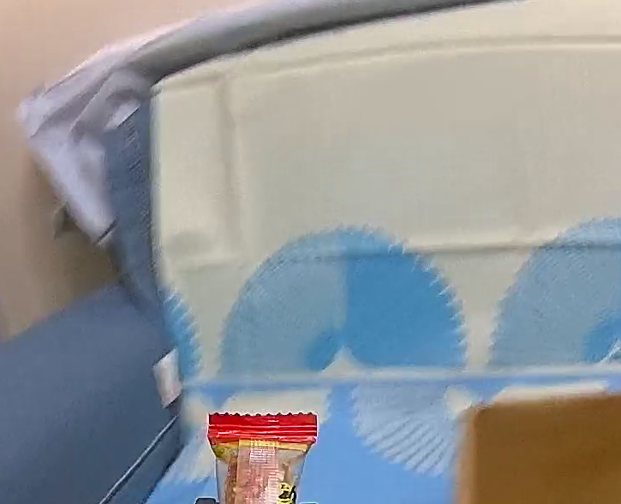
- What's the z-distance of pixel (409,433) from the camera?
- 617 mm
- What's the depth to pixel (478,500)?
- 402 mm
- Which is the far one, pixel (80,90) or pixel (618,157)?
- pixel (80,90)
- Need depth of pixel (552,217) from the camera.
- 637 mm
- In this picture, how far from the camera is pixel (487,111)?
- 655 mm
